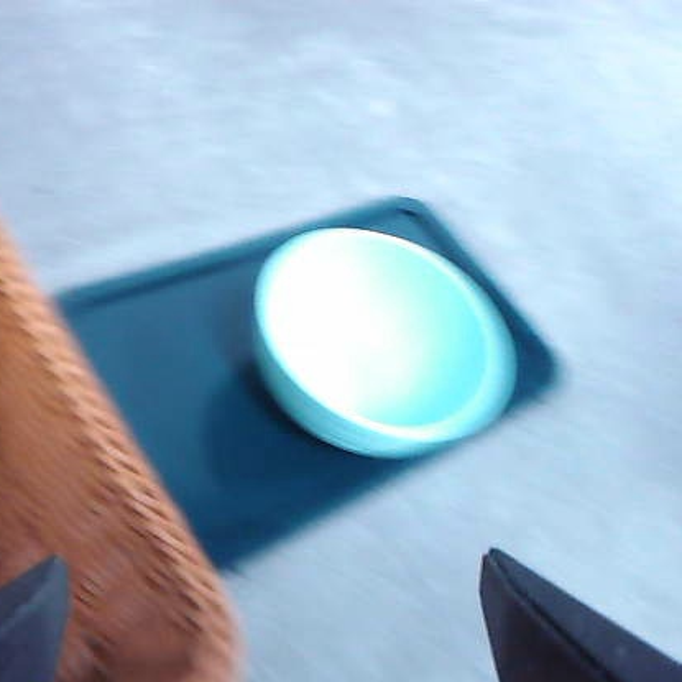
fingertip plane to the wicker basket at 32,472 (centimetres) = 16
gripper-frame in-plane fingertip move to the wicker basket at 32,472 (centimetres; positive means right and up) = -10, -6
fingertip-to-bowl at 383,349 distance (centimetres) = 29
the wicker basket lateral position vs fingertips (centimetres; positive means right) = -10
